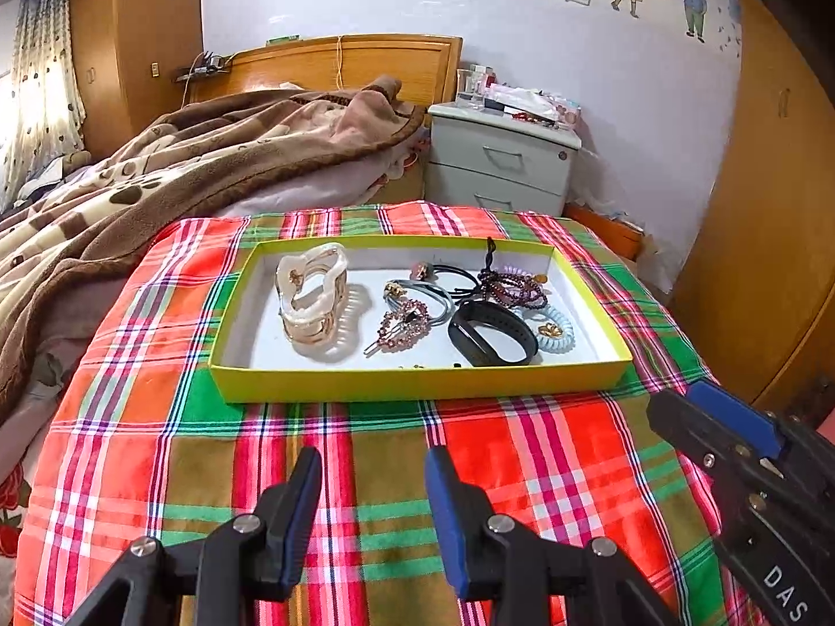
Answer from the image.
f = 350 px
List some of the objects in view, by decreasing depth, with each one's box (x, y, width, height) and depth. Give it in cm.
gray nightstand: [426, 104, 155, 112], 77.1 cm
black hair tie: [410, 262, 70, 38], 28.6 cm
light blue coil hair tie: [525, 304, 50, 50], 26.7 cm
pink beaded hair clip: [364, 296, 66, 62], 24.3 cm
yellow shallow box: [209, 235, 422, 167], 23.5 cm
black fitness band: [448, 300, 91, 67], 23.2 cm

